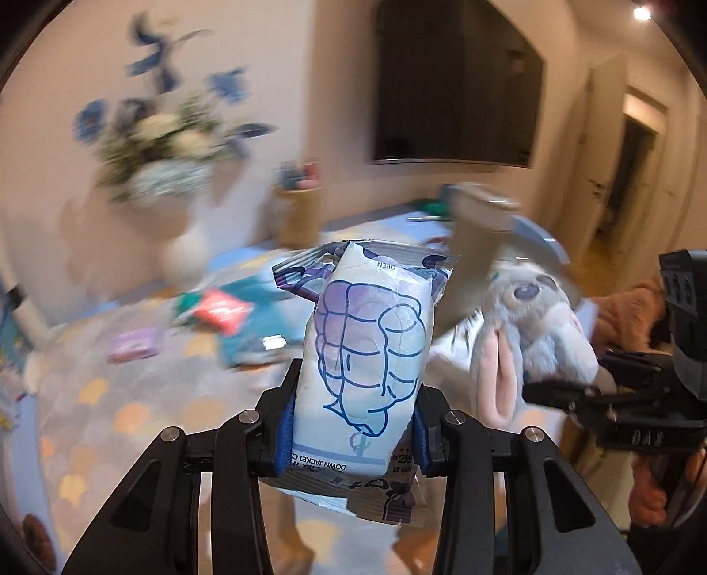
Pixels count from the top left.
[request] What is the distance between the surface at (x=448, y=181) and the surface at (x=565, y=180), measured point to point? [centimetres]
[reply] roughly 202.3cm
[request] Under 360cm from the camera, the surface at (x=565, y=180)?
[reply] yes
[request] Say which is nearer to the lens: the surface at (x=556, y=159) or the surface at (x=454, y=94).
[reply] the surface at (x=454, y=94)
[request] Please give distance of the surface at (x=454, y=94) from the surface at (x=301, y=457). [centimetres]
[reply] roughly 71.1cm
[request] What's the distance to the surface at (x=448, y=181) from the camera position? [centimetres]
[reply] roughly 80.9cm
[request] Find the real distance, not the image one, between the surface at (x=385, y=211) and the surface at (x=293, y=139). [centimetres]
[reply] roughly 32.4cm
